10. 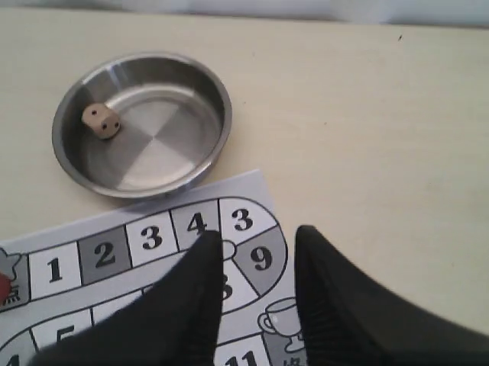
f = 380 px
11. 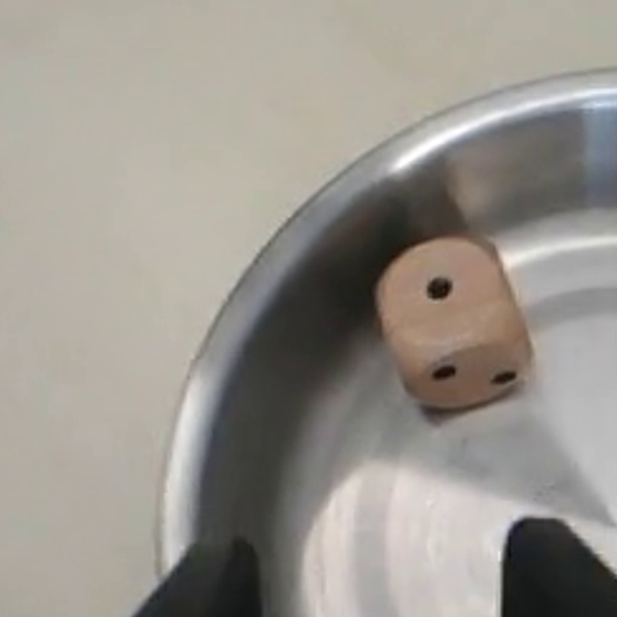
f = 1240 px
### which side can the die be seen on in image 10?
left

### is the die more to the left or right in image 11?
right

